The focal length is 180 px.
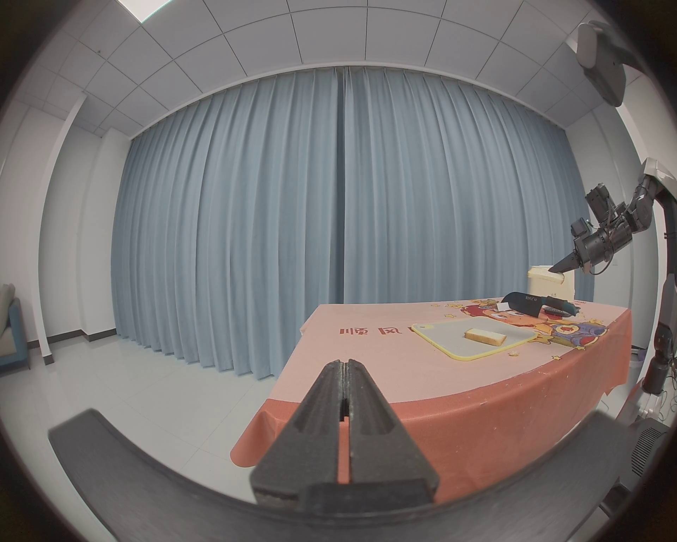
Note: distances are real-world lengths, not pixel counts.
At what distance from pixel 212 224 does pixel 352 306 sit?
4.325ft

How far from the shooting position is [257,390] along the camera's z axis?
3.743ft

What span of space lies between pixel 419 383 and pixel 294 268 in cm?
114.0

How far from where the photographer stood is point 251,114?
4.140ft

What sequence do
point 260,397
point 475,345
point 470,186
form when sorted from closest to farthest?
point 475,345 → point 260,397 → point 470,186

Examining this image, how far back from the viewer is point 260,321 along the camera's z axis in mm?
1304

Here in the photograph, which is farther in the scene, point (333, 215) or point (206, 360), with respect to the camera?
point (206, 360)

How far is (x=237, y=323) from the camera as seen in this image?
130.9cm

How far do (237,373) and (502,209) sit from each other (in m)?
2.557

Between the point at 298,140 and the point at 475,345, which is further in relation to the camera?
the point at 298,140

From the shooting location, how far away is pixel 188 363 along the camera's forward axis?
4.378ft

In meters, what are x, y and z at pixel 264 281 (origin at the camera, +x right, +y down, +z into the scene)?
(-0.534, 0.090, 1.308)

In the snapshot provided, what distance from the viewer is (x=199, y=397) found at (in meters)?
0.930

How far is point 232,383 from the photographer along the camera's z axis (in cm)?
119.0

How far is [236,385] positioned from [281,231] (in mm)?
1234

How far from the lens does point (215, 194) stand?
1274 millimetres

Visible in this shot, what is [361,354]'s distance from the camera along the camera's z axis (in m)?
0.306

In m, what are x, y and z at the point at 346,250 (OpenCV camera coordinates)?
(0.062, -0.124, 1.178)

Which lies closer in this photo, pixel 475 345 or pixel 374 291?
pixel 475 345

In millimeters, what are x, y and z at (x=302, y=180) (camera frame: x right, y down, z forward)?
(-242, -633, 1217)

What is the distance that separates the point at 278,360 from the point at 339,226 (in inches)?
42.83

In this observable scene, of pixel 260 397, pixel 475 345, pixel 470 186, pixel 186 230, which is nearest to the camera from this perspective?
pixel 475 345

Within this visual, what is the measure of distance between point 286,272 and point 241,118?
153.2 cm
